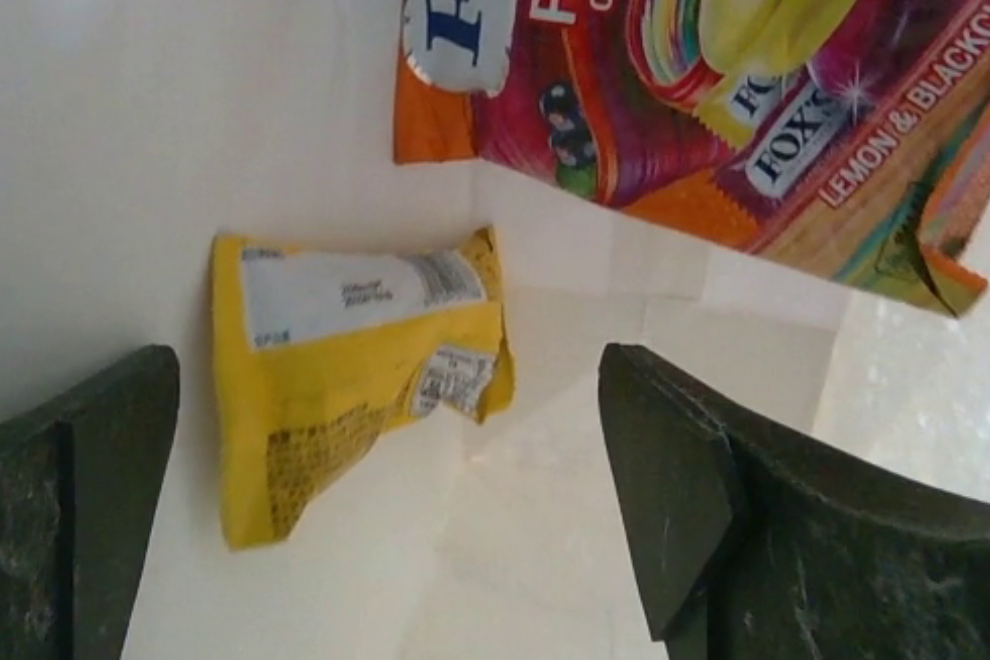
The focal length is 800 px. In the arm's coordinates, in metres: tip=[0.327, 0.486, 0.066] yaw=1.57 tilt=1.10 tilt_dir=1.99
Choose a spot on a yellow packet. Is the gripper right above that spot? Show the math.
Yellow packet: pixel (350, 376)
Where the gripper would land: (249, 310)
Offset right in the image ≈ 0.018 m
Offset up in the image ≈ -0.024 m
Image right, in the arm's axes = (cos(yaw), sin(yaw)) = (cos(1.57), sin(1.57)) = (0.001, 1.000)
Image up, in the arm's axes = (-sin(yaw), cos(yaw)) = (-1.000, 0.001)
Move = offset right * image right + offset up * image up = 0.018 * (0.001, 1.000) + (-0.024) * (-1.000, 0.001) = (0.024, 0.018) m
Target = tip + move = (0.327, 0.486) + (0.024, 0.018) = (0.351, 0.504) m
Distance to move = sqrt(0.024^2 + 0.018^2) = 0.030 m
Lined up (within 0.02 m)? 0.030 >= 0.02, so no
